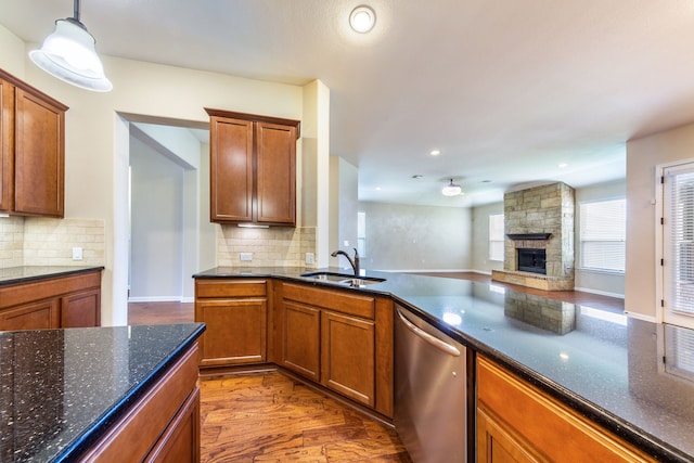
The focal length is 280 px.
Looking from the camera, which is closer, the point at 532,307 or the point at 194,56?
the point at 532,307

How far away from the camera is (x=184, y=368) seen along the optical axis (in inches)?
34.3

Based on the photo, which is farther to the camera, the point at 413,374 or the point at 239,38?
the point at 239,38

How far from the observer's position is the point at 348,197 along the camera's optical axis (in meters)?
5.51

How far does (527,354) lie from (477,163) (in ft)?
17.3

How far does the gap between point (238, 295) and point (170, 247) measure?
3440 mm

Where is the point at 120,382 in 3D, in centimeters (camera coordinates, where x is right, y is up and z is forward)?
(-49, -33, 61)

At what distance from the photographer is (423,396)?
1.34 m

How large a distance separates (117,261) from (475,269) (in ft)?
34.8

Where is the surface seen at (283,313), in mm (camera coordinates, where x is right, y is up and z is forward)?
(-544, -706, 2375)

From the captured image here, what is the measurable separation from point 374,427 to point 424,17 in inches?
110

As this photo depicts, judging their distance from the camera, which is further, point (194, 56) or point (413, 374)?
point (194, 56)

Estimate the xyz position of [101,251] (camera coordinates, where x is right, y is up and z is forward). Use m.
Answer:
(-2.19, -0.17, 2.47)

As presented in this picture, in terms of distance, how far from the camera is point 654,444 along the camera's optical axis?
1.57ft

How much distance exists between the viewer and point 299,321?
224 cm

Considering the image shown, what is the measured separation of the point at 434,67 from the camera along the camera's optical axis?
2516 millimetres

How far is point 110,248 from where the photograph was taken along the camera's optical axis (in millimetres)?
2486

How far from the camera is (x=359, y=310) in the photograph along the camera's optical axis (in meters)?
1.85

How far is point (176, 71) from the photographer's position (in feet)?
8.68

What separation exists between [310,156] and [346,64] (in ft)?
3.02

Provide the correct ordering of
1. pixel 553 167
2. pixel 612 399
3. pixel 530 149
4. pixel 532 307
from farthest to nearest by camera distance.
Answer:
1. pixel 553 167
2. pixel 530 149
3. pixel 532 307
4. pixel 612 399

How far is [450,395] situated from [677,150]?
503 centimetres

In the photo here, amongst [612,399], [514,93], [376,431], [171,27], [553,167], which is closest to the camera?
[612,399]
